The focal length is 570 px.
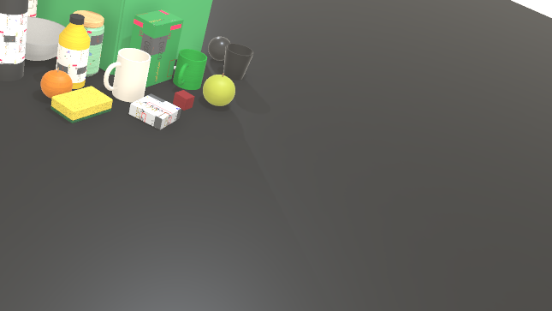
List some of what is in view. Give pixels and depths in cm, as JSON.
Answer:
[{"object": "mug", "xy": [189, 69], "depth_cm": 134.8}, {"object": "ball", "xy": [217, 48], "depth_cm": 153.6}, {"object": "bottle", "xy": [7, 15], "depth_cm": 109.8}]

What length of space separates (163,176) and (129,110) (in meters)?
0.223

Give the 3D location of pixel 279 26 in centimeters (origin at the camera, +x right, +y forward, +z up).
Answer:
(1.2, 198.2, 45.0)

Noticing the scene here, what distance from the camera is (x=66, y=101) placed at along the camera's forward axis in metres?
1.116

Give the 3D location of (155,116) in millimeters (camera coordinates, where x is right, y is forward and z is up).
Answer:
(-252, 1174, 80)

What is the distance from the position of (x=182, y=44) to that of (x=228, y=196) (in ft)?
1.977

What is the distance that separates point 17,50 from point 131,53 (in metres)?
0.237

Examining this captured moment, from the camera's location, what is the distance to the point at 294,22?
2.073m

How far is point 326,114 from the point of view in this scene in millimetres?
1477

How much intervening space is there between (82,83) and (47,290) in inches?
23.66

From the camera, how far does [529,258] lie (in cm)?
116.8

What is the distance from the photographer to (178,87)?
1.370 m

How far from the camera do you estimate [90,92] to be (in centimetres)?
117.5

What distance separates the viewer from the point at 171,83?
1.380 metres

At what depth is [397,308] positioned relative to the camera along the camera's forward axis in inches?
36.66
